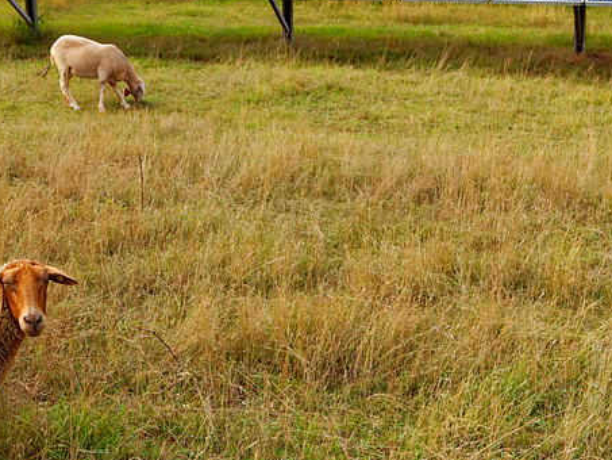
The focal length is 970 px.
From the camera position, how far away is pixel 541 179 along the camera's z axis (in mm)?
8298

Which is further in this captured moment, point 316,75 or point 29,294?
point 316,75

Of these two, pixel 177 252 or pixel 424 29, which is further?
pixel 424 29

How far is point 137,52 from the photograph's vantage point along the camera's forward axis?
50.2 ft

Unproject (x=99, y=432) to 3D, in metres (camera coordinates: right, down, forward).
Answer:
(-0.93, 0.91, 4.33)

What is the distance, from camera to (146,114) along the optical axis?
10929 mm

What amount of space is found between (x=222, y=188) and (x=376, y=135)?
288cm

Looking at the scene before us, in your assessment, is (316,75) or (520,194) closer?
(520,194)

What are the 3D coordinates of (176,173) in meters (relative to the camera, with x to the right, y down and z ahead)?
(-1.12, -0.48, 8.34)

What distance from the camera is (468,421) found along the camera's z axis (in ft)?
14.7

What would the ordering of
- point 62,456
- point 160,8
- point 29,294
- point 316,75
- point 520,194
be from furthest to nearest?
point 160,8 > point 316,75 > point 520,194 > point 62,456 > point 29,294

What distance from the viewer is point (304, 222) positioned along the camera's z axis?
7316 mm

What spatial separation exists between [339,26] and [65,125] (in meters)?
9.28

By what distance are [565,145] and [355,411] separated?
6.10 meters

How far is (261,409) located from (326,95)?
8.33 m

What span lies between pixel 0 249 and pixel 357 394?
2756 mm

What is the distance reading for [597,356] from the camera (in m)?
5.25

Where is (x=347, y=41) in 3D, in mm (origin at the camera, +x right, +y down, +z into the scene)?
(689, -3152, 16336)

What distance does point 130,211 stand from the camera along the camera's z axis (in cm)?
745

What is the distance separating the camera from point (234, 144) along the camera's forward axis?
9.16 m

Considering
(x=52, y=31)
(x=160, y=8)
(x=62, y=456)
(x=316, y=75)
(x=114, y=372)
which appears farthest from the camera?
(x=160, y=8)

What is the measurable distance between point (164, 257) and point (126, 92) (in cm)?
619

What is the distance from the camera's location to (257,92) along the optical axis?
12.3 meters
